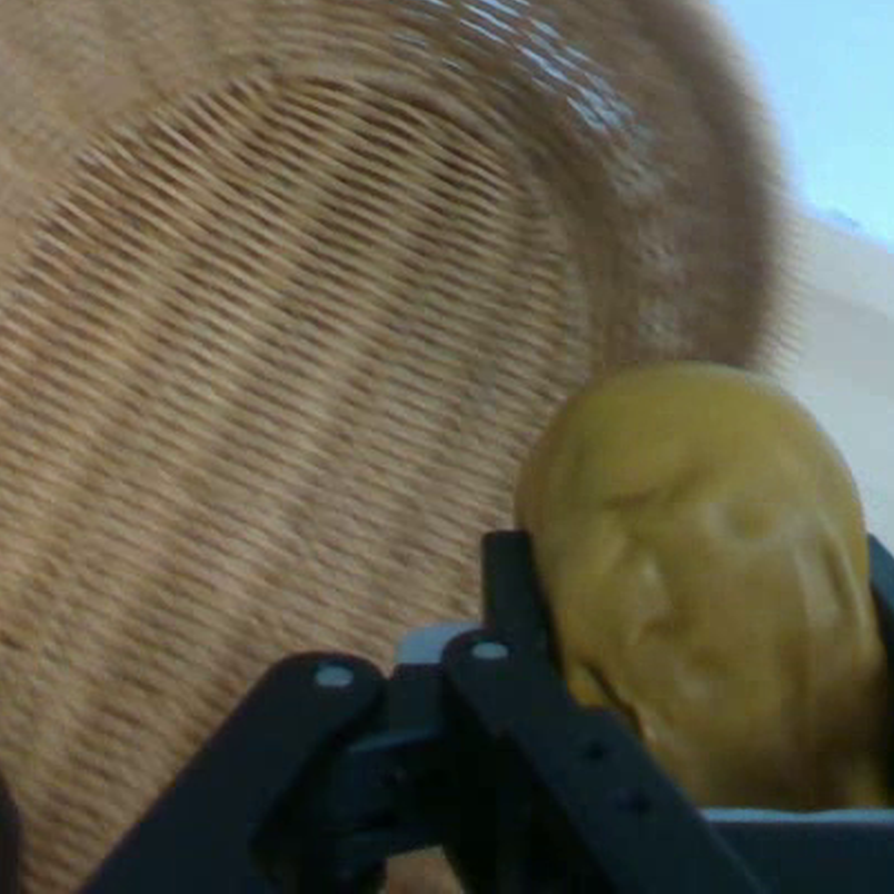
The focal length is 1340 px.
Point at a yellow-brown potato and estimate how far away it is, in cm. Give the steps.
Position in the image: (690, 505)
Edge pixels: (554, 619), (868, 570)
Apparent size = √((868 - 554)² + (619 - 570)²) = 318 px
Actual size ≈ 3.6 cm
Distance from the camera = focal length · actual size / apparent size = 1340 · 3.6 / 318 = 15.2 cm
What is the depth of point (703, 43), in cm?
33.8
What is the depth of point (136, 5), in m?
0.392
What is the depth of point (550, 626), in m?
0.151
